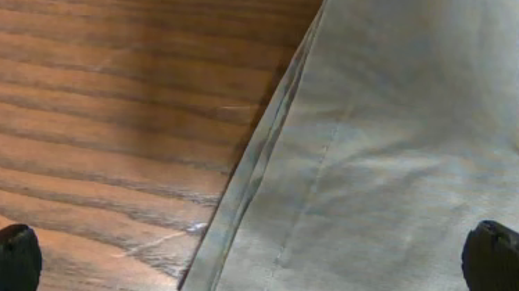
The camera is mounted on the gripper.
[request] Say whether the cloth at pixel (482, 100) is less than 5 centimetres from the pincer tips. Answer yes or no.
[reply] no
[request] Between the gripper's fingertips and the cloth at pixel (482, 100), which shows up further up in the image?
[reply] the cloth at pixel (482, 100)
